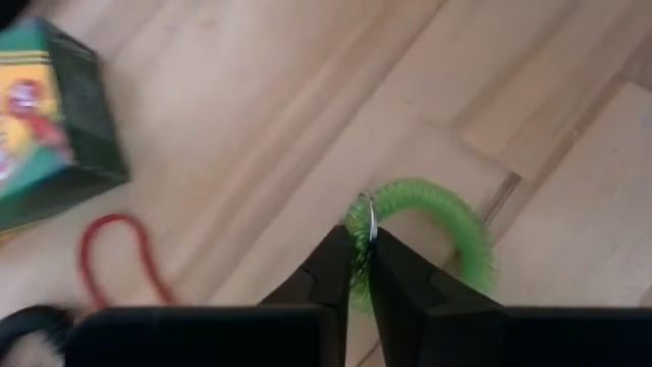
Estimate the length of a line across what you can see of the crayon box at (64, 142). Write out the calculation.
Real size ≈ 7.9 cm
Opposite edges: (64, 33), (64, 210)
Apparent size = 210 − 33 = 177 px
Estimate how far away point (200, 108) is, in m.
0.148
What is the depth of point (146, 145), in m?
0.148
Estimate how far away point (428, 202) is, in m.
0.117
